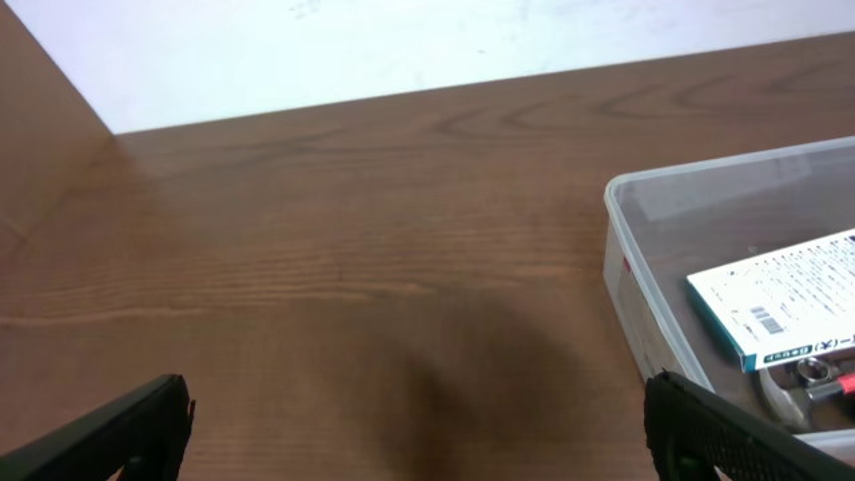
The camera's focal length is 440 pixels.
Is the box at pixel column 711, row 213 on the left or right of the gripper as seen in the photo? right
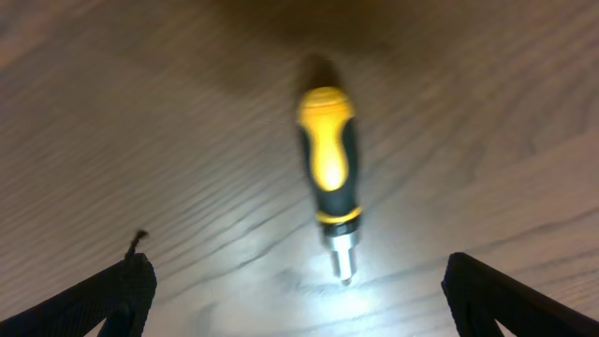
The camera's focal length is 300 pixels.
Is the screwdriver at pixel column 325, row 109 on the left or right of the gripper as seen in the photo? right
